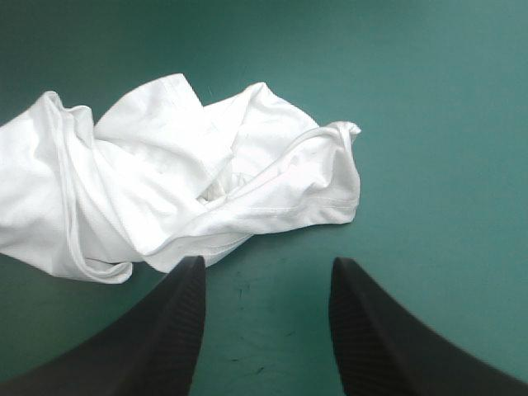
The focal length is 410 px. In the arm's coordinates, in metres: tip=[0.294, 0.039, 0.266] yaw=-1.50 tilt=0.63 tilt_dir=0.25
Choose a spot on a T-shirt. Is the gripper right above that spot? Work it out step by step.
T-shirt: at (166, 190)
Spot straight below the gripper: (295, 287)
Offset right in the image ≈ -0.087 m
Offset up in the image ≈ 0.062 m
Image right, in the arm's axes = (cos(yaw), sin(yaw)) = (cos(-1.50), sin(-1.50)) = (0.071, -0.997)
Image up, in the arm's axes = (-sin(yaw), cos(yaw)) = (0.997, 0.071)
Move = offset right · image right + offset up · image up = -0.087 · (0.071, -0.997) + 0.062 · (0.997, 0.071) = (0.056, 0.091) m
Goal = tip + move = (0.294, 0.039) + (0.056, 0.091) = (0.350, 0.130) m
Distance to move = √(0.056² + 0.091²) = 0.107 m
Lined up (within 0.02 m)? 0.107 ≥ 0.02, so no
